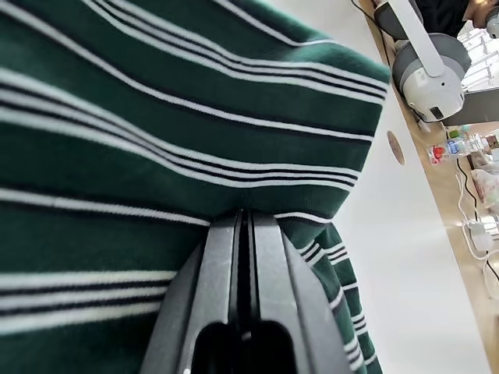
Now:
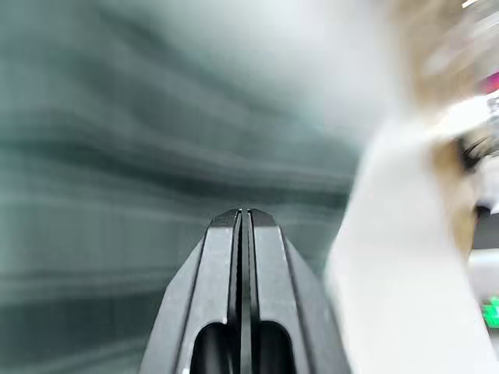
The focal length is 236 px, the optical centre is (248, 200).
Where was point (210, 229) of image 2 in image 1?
on the gripper
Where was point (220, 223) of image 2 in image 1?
on the gripper
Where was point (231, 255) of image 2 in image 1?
on the gripper
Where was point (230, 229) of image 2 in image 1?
on the gripper
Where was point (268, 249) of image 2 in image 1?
on the gripper
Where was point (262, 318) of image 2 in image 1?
on the gripper
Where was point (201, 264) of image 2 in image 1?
on the gripper
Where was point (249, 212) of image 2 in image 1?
on the gripper
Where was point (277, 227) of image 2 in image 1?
on the gripper
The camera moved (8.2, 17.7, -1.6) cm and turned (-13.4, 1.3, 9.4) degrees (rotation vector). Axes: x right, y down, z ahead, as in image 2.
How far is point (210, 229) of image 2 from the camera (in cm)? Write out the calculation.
Same point in image 1: it moves with the camera, so can't triangulate
Estimated depth: about 7.9 cm
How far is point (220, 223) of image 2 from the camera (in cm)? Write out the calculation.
Same point in image 1: it moves with the camera, so can't triangulate
Estimated depth: about 8.3 cm
